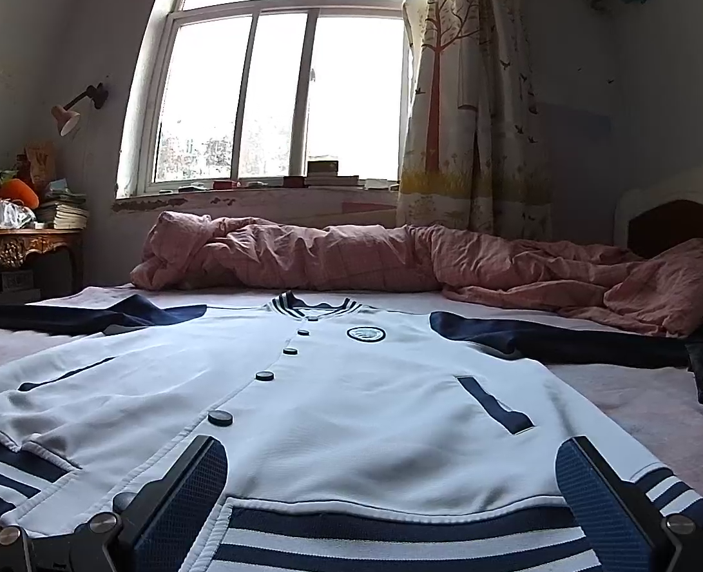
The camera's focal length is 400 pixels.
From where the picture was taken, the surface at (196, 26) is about 64.2 inches away.
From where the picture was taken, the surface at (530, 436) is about 9.1 inches away.
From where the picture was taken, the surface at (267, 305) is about 31.1 inches away.
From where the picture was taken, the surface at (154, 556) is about 2.4 inches away.
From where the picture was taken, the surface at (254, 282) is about 45.3 inches away.
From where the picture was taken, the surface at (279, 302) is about 31.4 inches away.
